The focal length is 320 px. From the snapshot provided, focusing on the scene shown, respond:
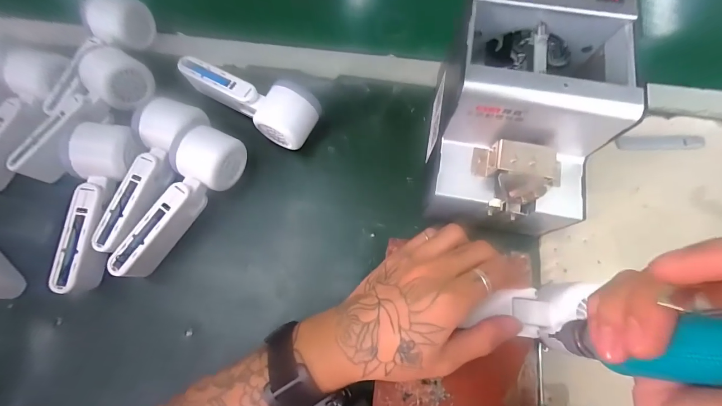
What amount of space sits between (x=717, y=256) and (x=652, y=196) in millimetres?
290

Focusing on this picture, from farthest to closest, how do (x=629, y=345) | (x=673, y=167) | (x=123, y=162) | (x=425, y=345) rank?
(x=673, y=167)
(x=123, y=162)
(x=425, y=345)
(x=629, y=345)

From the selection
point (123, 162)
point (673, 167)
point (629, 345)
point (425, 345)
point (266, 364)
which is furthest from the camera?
point (673, 167)

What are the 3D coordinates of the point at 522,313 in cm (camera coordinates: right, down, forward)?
(13.1, 9.0, 26.5)

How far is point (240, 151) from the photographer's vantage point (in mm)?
342

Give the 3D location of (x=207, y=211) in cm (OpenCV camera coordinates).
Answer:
(-16.3, 0.9, 34.5)

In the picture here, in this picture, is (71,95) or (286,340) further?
(71,95)

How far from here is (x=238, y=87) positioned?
13.67 inches

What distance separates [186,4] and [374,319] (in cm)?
49.7

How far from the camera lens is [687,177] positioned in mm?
354

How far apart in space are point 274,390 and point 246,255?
0.146 meters

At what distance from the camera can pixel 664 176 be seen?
0.354 metres

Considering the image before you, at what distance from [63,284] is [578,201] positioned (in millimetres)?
452

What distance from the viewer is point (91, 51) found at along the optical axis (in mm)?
352

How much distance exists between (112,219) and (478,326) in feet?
1.113

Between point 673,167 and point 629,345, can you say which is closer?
point 629,345

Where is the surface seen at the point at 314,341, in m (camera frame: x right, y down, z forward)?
(-0.035, 0.104, 0.243)

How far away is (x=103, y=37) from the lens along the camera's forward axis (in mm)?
364

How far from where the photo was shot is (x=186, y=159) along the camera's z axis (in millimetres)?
312

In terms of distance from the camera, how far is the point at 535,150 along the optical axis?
0.254 metres

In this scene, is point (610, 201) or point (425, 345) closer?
point (425, 345)

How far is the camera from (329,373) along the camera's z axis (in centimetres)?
23.0

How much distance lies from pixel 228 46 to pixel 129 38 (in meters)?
0.109
